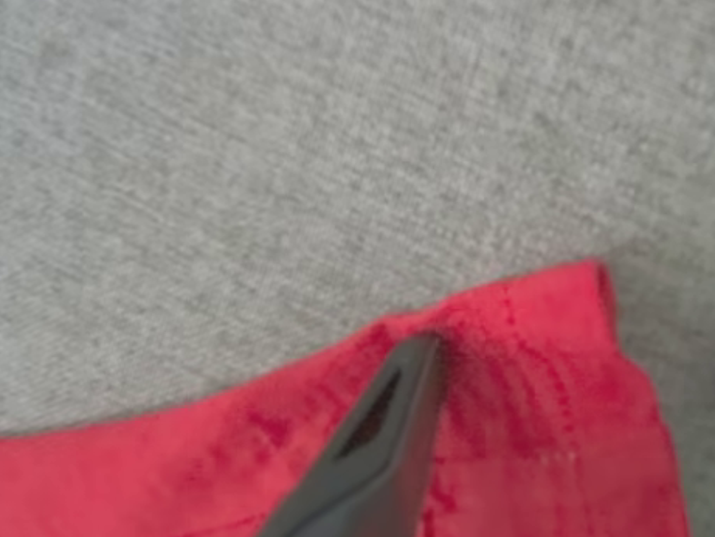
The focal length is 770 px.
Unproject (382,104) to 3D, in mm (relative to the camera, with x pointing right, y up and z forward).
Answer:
(3, 20, 98)

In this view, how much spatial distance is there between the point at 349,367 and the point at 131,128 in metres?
0.044

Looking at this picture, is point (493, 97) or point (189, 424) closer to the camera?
point (493, 97)

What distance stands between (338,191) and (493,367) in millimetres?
30

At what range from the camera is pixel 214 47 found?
0.108m

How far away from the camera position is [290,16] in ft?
0.338

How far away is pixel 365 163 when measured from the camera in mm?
100

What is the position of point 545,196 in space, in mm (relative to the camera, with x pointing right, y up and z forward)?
(22, 9, 90)

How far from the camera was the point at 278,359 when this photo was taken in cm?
10.7

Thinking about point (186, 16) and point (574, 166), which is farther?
point (186, 16)

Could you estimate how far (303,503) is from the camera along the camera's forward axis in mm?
78

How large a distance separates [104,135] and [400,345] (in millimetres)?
51

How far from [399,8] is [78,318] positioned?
2.47 inches

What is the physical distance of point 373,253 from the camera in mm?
100

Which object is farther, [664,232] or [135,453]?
[135,453]

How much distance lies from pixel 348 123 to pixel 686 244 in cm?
4.5

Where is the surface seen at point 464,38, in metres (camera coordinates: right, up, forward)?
(0.013, 0.028, 0.093)

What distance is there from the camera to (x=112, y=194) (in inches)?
4.58

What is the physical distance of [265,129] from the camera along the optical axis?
105mm

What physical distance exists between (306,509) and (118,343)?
1.98 inches

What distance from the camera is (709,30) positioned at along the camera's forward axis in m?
0.080
